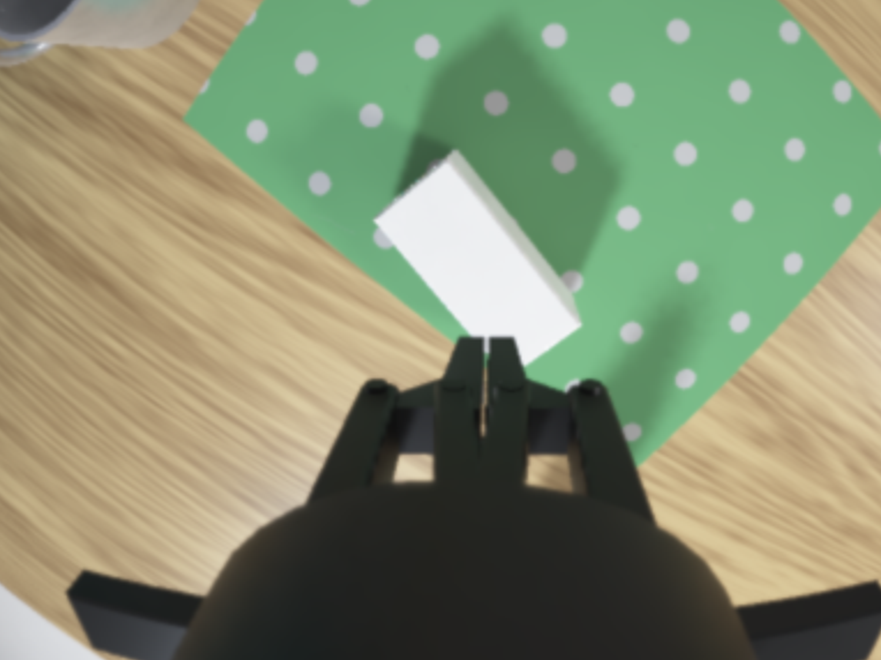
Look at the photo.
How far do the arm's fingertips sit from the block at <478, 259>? 117 millimetres
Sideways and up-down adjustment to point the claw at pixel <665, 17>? 85 millimetres right and 110 millimetres up
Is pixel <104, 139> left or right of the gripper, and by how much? 224 millimetres left
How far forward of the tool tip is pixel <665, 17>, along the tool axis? 160 millimetres
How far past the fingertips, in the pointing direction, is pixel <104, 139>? 166 millimetres
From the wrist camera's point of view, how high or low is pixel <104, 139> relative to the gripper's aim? 57 millimetres up
